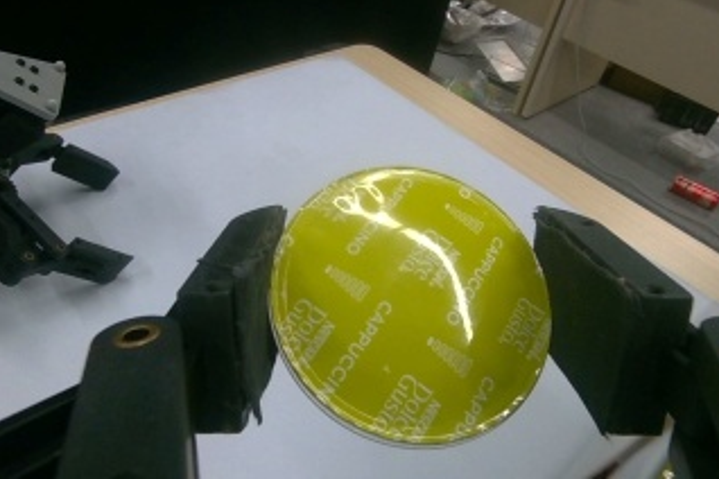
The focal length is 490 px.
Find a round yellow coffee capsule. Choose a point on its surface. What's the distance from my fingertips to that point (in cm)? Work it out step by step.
Where the fingertips would meet: at (401, 245), depth ~ 11.2 cm
Round yellow coffee capsule: at (410, 299), depth ~ 8.4 cm
Forward = object depth - fingertip depth = 8.4 - 11.2 = -2.8 cm
Right of the fingertips ~ -0.1 cm
Down from the fingertips ~ 0.7 cm
Distance = sqrt(forward**2 + right**2 + down**2) = sqrt((-2.8)**2 + (-0.1)**2 + 0.7**2) = 2.9 cm
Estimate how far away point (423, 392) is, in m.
0.079
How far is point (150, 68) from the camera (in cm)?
89.8
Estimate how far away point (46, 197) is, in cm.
36.0
